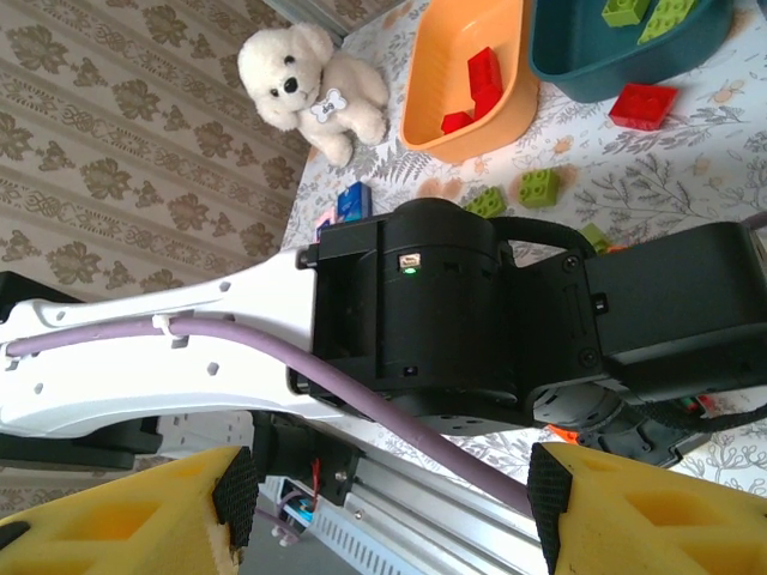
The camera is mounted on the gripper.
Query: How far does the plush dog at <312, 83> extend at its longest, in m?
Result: 0.230 m
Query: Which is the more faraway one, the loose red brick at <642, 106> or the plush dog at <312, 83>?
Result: the plush dog
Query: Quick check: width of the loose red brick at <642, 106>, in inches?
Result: 1.9 in
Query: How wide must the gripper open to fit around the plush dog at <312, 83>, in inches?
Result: 5.6 in
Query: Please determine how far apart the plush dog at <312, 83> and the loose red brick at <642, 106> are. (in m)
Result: 0.426 m
